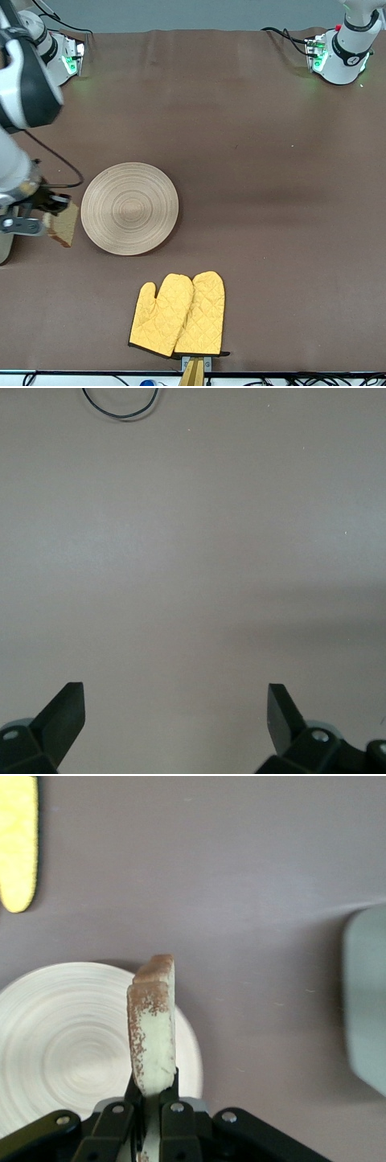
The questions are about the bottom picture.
Straight-line distance, the toast at [152, 1026] to the plate at [62, 1049]: 358 mm.
The plate at [62, 1049] is at a depth of 426 mm.
Of the toast at [152, 1026] and point [233, 879], the more remote from the camera is point [233, 879].
The depth at point [111, 874] is 413 mm.
Relative to the camera, point [31, 898] sits at a depth of 407 mm.
